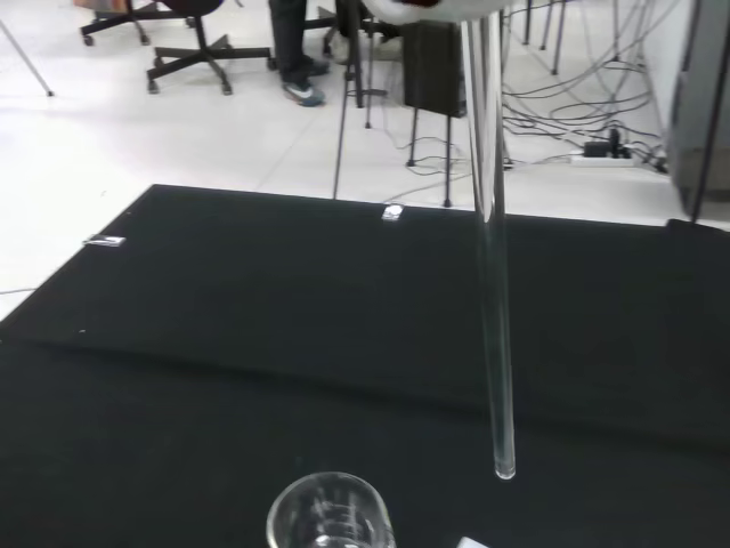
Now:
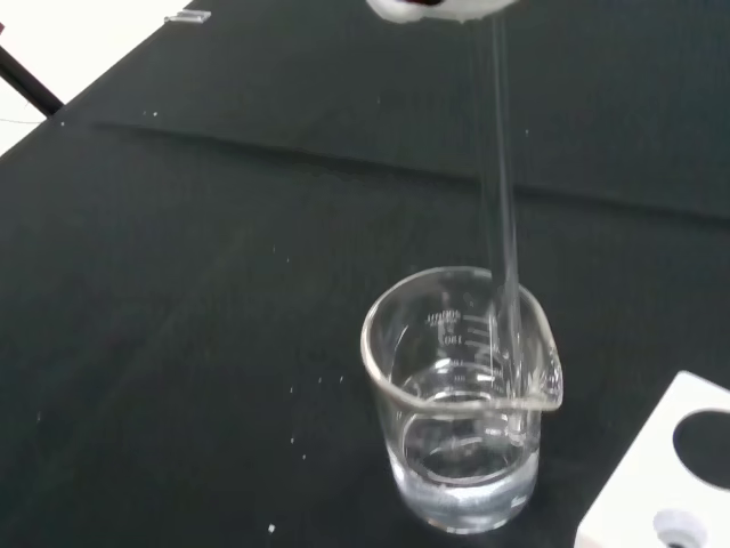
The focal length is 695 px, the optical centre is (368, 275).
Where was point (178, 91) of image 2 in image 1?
[100, 311]
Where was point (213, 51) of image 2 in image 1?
[129, 274]
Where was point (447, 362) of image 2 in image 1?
[325, 538]
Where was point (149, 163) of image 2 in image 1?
[79, 377]
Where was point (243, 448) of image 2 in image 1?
out of view
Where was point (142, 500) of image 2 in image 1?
out of view
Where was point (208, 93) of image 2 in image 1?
[126, 312]
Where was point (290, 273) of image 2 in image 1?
[203, 468]
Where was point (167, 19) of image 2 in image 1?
[85, 243]
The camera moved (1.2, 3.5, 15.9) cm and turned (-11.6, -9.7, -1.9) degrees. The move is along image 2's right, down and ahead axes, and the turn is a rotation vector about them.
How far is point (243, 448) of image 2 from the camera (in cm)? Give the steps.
Same point in image 1: out of view, so can't triangulate
Estimated depth ≈ 34.1 cm
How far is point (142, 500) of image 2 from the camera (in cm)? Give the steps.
Same point in image 1: out of view, so can't triangulate
Estimated depth ≈ 32.9 cm
